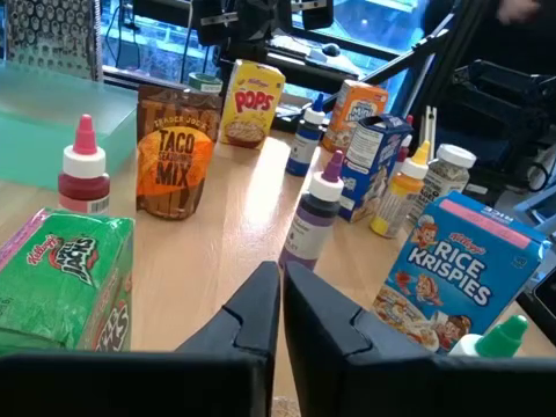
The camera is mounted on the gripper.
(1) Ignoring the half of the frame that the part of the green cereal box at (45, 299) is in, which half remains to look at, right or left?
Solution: right
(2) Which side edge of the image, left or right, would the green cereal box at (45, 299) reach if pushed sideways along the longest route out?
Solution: right
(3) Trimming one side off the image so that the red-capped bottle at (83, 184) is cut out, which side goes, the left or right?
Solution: left
